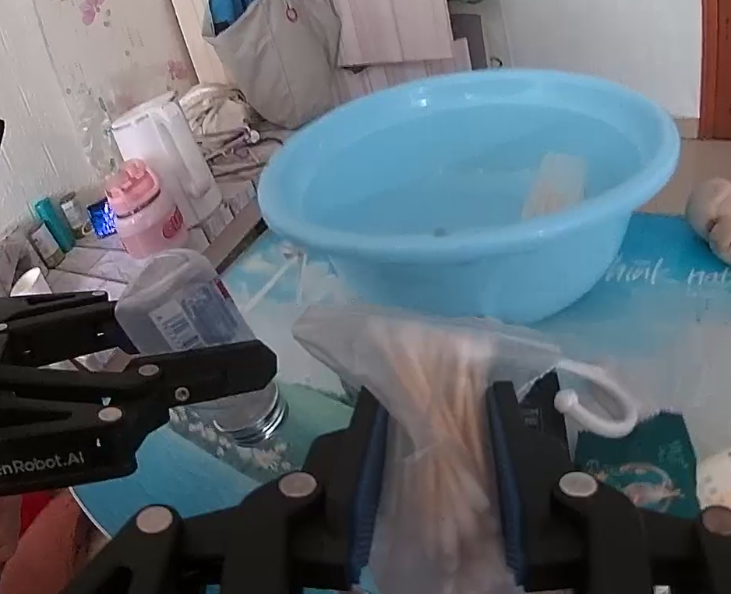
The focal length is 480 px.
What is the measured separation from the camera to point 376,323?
0.448 feet

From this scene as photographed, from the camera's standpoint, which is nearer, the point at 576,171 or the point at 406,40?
the point at 576,171

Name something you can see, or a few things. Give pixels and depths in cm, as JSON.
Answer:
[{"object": "blue basin", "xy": [475, 242], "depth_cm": 17.8}]

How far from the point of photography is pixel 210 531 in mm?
74

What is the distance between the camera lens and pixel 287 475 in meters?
0.08

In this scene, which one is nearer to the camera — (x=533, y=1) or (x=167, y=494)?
(x=167, y=494)

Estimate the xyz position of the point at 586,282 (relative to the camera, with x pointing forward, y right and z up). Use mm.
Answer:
(242, 120, 7)

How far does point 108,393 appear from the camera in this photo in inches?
5.03

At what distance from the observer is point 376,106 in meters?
0.36

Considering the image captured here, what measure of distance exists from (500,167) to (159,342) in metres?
0.30

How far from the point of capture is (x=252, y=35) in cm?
83.4

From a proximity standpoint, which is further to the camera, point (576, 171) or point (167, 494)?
point (576, 171)

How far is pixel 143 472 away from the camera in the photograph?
25.6 centimetres

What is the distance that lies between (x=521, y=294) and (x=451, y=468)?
0.14 meters

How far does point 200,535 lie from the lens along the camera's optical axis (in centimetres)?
7.3

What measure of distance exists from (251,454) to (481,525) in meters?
0.18

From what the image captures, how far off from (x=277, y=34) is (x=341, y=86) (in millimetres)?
223

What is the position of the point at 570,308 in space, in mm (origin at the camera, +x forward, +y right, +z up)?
(261, 119, -8)
